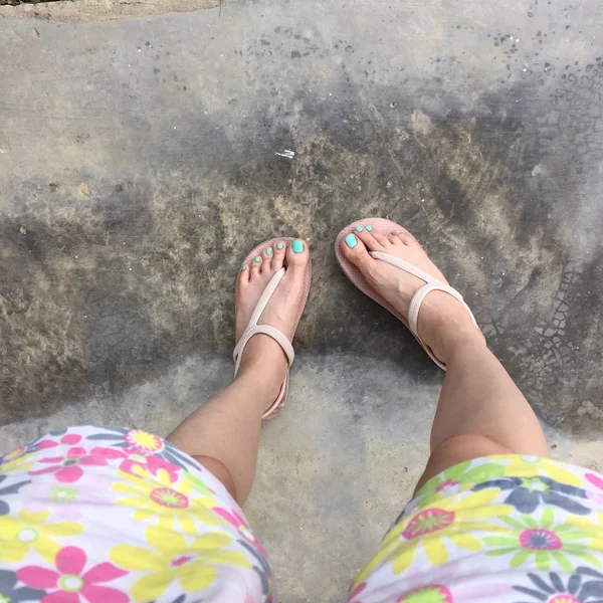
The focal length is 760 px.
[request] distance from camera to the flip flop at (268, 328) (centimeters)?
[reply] 104.1
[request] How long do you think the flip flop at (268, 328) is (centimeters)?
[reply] 24.5
